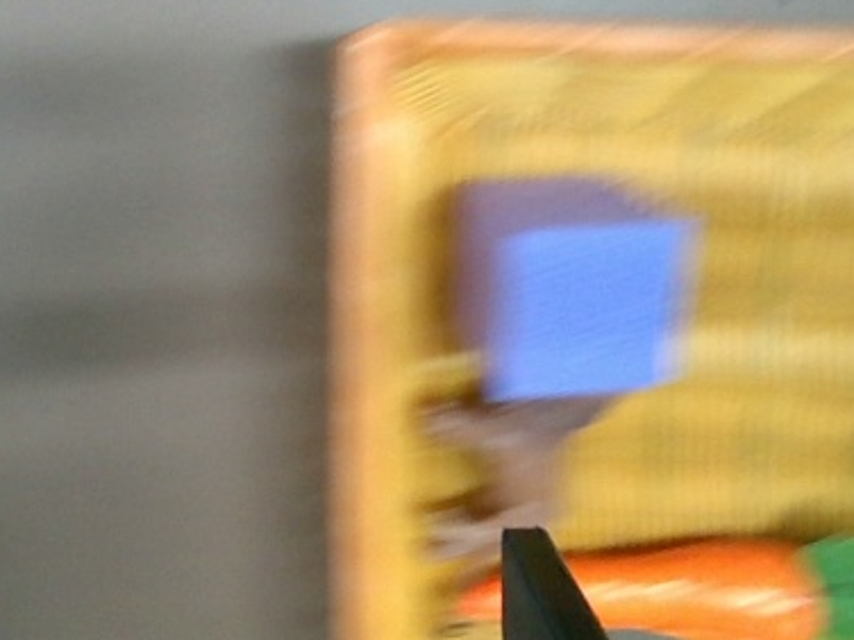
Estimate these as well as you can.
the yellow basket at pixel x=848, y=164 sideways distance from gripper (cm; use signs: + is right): 23.2
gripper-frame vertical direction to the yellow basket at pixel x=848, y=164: up
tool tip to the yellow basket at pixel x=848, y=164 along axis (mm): 195
